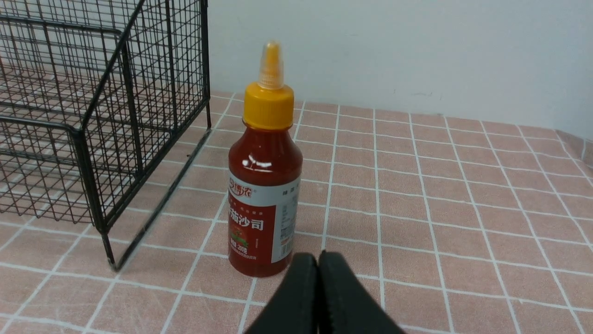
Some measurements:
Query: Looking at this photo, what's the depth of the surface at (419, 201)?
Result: 42.9 centimeters
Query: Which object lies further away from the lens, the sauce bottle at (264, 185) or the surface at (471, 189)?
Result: The surface at (471, 189)
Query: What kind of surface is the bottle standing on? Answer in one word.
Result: Tile
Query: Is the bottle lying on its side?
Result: No, it's upright.
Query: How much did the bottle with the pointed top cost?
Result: The photo can't tell me what it cost.
